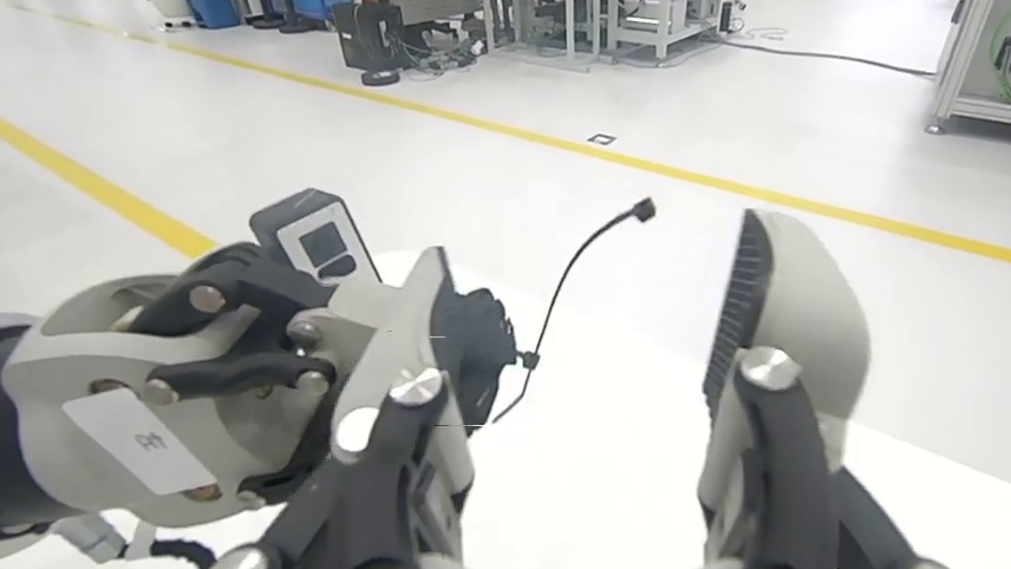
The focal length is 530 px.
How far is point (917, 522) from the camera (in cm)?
36.2
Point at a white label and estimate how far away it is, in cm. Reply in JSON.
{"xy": [110, 418], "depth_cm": 13.7}
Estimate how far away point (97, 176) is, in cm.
229.6
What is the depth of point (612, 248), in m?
1.88
